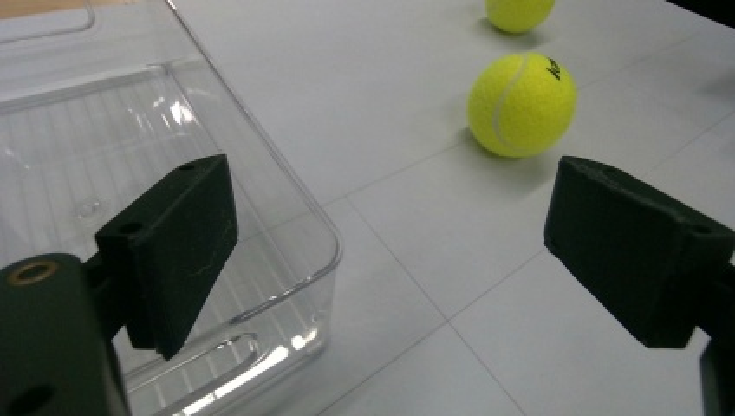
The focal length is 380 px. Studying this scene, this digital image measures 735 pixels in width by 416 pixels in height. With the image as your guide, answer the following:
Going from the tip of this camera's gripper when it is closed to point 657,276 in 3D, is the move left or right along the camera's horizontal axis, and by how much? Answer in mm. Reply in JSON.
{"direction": "right", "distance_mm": 48}

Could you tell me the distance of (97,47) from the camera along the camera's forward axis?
0.295m

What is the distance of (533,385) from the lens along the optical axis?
169 millimetres

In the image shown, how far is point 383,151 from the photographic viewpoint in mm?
251

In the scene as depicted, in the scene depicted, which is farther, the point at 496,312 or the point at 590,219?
the point at 496,312

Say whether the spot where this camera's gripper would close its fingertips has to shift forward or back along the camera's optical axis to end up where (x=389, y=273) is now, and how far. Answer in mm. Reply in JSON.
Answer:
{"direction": "forward", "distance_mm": 87}

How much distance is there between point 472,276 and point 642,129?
22.5 centimetres

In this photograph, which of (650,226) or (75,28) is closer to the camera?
(650,226)

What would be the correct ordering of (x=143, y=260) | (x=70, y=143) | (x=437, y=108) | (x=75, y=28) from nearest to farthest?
1. (x=143, y=260)
2. (x=70, y=143)
3. (x=437, y=108)
4. (x=75, y=28)

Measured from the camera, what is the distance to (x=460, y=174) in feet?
0.811

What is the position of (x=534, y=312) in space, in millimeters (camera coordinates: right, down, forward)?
(86, 54, 192)

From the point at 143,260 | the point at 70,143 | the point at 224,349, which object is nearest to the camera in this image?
the point at 143,260

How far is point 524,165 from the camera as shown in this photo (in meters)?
0.261

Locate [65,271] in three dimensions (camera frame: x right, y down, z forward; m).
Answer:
(-0.050, 0.010, 0.062)

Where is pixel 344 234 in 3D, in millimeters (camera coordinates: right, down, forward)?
(-13, 15, 206)

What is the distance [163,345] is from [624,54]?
1.572 feet

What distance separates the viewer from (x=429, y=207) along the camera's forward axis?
8.90 inches

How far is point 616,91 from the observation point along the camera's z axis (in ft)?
1.116

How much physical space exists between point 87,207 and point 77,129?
0.230ft

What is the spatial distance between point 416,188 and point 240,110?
134mm

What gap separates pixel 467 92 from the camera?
1.010 feet

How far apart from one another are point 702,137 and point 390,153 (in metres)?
0.269

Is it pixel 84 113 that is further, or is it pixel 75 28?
pixel 75 28

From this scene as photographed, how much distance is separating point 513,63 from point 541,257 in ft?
0.386

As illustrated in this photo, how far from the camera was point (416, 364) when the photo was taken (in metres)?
0.169

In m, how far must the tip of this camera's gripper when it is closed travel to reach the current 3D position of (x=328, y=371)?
0.096

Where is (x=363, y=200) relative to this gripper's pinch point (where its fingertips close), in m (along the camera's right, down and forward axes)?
(-0.007, 0.000, 0.116)
